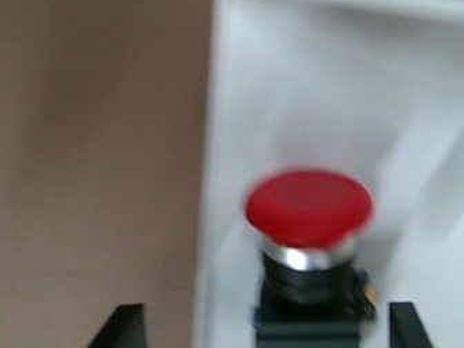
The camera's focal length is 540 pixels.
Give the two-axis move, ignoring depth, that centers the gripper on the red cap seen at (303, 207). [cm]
Right: 1.2 cm, up: 2.0 cm.
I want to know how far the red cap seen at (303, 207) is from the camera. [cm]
22.2 cm.
